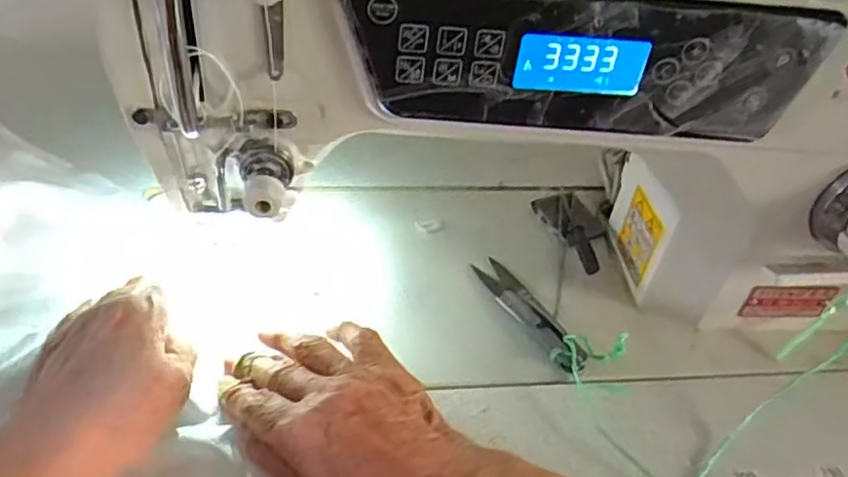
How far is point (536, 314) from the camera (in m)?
0.41
